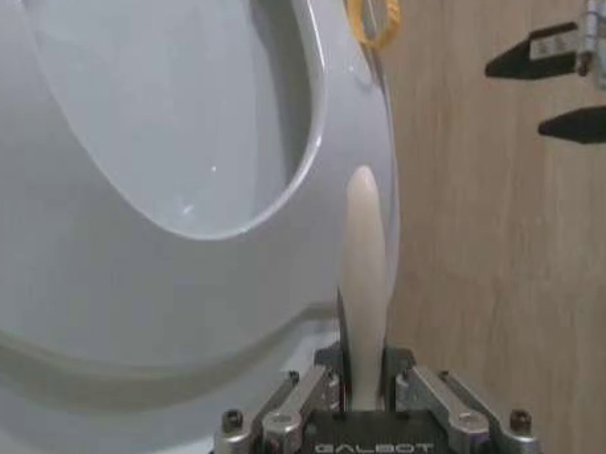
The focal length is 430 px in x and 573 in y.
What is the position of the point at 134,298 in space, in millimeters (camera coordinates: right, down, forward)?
(-94, 30, 250)

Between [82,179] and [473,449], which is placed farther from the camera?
[82,179]

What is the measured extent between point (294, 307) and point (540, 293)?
39.2cm

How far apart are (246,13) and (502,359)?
18.63 inches

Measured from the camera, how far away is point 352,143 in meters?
0.35

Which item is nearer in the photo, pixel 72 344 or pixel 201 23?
pixel 72 344

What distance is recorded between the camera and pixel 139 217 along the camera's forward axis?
0.24 m

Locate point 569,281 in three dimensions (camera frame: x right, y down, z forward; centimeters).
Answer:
(34.6, 5.3, 52.1)

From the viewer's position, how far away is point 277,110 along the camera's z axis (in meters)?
0.40

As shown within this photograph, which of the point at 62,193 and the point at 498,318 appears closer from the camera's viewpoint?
the point at 62,193

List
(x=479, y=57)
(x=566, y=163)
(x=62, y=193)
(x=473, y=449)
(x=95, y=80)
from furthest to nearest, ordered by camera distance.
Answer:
(x=479, y=57) > (x=566, y=163) > (x=95, y=80) > (x=62, y=193) > (x=473, y=449)

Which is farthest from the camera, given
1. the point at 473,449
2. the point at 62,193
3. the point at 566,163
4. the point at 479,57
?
the point at 479,57

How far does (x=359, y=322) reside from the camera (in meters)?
0.17

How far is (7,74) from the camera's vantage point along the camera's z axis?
20.8 centimetres

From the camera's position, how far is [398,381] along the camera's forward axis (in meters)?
0.16

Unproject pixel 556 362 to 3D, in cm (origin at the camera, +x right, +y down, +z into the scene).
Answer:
(33.2, 13.3, 52.7)

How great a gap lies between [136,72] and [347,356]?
0.24 meters

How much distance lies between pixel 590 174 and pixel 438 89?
25.1cm

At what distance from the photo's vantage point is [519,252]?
1.865 ft

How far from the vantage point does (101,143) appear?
303 millimetres

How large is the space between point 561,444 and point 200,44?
550 mm

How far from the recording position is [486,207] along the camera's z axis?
1.990 ft
